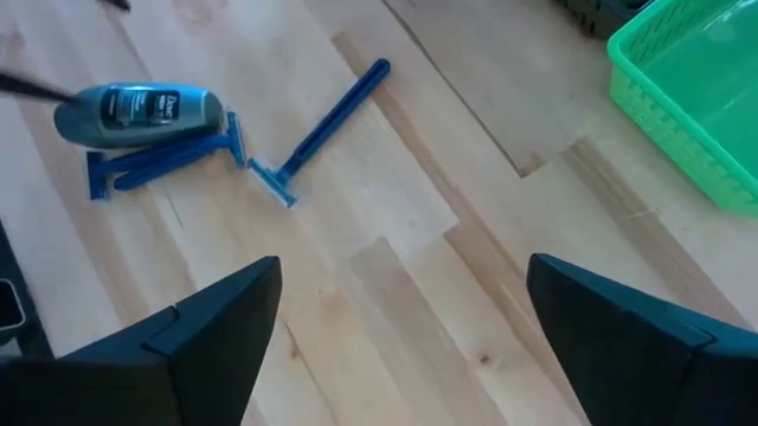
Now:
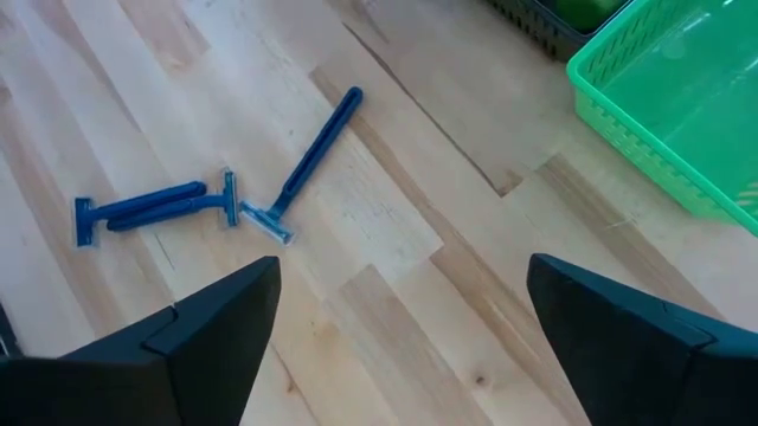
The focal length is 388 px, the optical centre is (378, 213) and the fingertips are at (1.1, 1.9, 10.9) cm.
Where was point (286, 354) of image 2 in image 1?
[291, 320]
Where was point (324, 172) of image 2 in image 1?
[340, 139]
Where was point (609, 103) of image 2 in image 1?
[649, 84]
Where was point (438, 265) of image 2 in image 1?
[452, 243]
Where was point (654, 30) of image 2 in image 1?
[704, 8]
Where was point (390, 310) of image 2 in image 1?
[399, 285]
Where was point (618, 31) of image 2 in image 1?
[668, 6]
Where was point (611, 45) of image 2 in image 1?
[658, 22]
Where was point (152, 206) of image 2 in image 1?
[162, 162]
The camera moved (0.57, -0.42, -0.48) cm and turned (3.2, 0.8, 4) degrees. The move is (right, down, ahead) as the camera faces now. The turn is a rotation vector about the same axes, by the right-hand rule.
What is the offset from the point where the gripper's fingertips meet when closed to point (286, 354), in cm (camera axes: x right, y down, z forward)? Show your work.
Same point in image 1: (291, 320)
Lens distortion: small
With the camera's turn undone = (291, 320) rotated by (-3.2, -0.8, -4) degrees = (292, 350)
Shift in x = 292 - 286 = 6 px, too small to triangulate
Estimated depth ≈ 25.3 cm
Right of the camera = (x - centre x) × depth / focal length = (286 - 378) × 25.3 / 388 = -6.0 cm
Down from the camera = (y - centre y) × depth / focal length = (354 - 213) × 25.3 / 388 = 9.2 cm
Offset = (right, down, depth) - fingertips = (-6.0, 9.2, 25.3) - (1.1, 1.9, 10.9) = (-7.1, 7.3, 14.4) cm
Between the fingers? no
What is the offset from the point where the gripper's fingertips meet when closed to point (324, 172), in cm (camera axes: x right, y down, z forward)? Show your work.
Same point in image 1: (340, 139)
Lens distortion: small
With the camera's turn undone = (340, 139) rotated by (-3.2, -0.8, -4) degrees = (331, 164)
Shift in y = 164 - 172 = -8 px, too small to triangulate
Estimated depth ≈ 26.5 cm
Right of the camera = (x - centre x) × depth / focal length = (324 - 378) × 26.5 / 388 = -3.7 cm
Down from the camera = (y - centre y) × depth / focal length = (172 - 213) × 26.5 / 388 = -2.8 cm
Offset = (right, down, depth) - fingertips = (-3.7, -2.8, 26.5) - (1.1, 1.9, 10.9) = (-4.8, -4.7, 15.6) cm
Between the fingers? no
